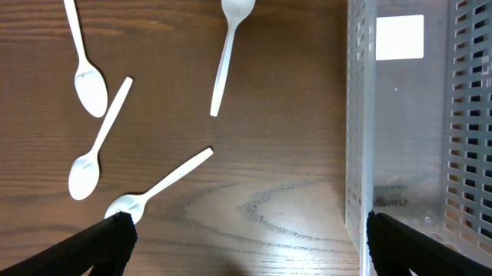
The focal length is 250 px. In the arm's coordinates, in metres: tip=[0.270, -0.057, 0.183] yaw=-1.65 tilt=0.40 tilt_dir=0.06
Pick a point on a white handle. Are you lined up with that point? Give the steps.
White handle: at (120, 96)
Going straight down, the gripper lands at: (257, 158)
Gap right in the picture ~ -0.163 m
Gap up in the picture ~ 0.071 m
Picture right, in the arm's axes = (cos(yaw), sin(yaw)) = (cos(-1.65), sin(-1.65)) = (-0.079, -0.997)
Picture up, in the arm's axes = (-sin(yaw), cos(yaw)) = (0.997, -0.079)
Move = gap right * picture right + gap up * picture up = -0.163 * (-0.079, -0.997) + 0.071 * (0.997, -0.079) = (0.084, 0.157) m
Target = tip + move = (0.270, -0.057) + (0.084, 0.157) = (0.354, 0.100) m
Length of the move = sqrt(0.084**2 + 0.157**2) = 0.178 m
Lined up (within 0.02 m)? 0.178 >= 0.02, so no
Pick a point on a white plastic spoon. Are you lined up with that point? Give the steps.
White plastic spoon: at (91, 89)
Going straight down, the gripper lands at: (257, 158)
Gap right in the picture ~ -0.200 m
Gap up in the picture ~ 0.080 m
Picture right, in the arm's axes = (cos(yaw), sin(yaw)) = (cos(-1.65), sin(-1.65)) = (-0.079, -0.997)
Picture up, in the arm's axes = (-sin(yaw), cos(yaw)) = (0.997, -0.079)
Move = gap right * picture right + gap up * picture up = -0.200 * (-0.079, -0.997) + 0.080 * (0.997, -0.079) = (0.096, 0.193) m
Target = tip + move = (0.270, -0.057) + (0.096, 0.193) = (0.366, 0.136) m
Length of the move = sqrt(0.096**2 + 0.193**2) = 0.216 m
Lined up (within 0.02 m)? 0.216 >= 0.02, so no
